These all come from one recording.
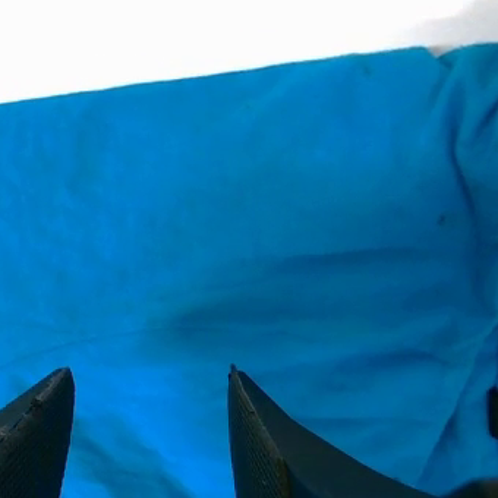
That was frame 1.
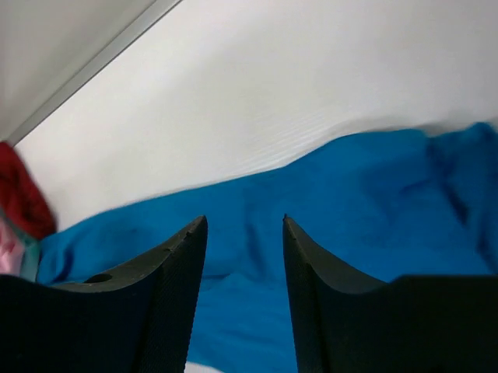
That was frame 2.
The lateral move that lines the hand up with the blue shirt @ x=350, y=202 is 0.078 m right.
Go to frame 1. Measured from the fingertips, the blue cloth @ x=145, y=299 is 0.047 m away.
